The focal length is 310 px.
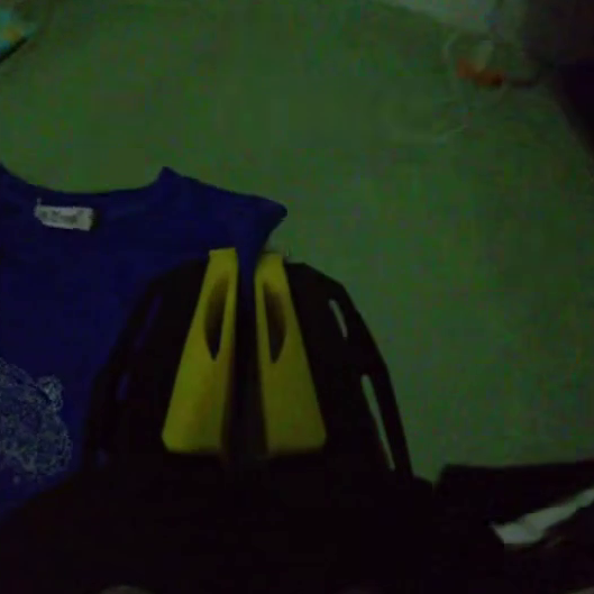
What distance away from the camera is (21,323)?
0.290m

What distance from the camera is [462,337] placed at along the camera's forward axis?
365mm

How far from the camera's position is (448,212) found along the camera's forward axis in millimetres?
429

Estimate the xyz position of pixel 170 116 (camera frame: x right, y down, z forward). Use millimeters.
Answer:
(-201, -294, 429)

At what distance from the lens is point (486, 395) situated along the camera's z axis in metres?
0.344

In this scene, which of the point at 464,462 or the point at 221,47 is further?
the point at 221,47

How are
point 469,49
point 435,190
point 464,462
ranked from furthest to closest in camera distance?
point 469,49 → point 435,190 → point 464,462

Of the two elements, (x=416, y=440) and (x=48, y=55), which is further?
(x=48, y=55)

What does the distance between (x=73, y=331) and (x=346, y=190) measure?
39.1 centimetres

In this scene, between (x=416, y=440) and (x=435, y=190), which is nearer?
(x=416, y=440)

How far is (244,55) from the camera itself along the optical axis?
20.34 inches

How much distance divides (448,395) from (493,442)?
0.092m

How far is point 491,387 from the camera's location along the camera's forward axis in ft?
1.141

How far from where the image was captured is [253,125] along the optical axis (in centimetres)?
44.0

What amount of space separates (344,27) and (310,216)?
0.625 metres

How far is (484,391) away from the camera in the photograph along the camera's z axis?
345 millimetres

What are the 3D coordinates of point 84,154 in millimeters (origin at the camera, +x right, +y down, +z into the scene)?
(-328, -220, 384)

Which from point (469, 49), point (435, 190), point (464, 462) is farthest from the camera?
point (469, 49)

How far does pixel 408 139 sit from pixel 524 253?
26.3cm

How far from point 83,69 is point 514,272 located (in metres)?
0.917

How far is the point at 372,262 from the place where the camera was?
1.248 feet

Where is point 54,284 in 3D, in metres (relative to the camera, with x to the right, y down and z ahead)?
(-0.296, -0.009, 0.313)

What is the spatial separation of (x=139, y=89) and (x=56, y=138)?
18.1 cm
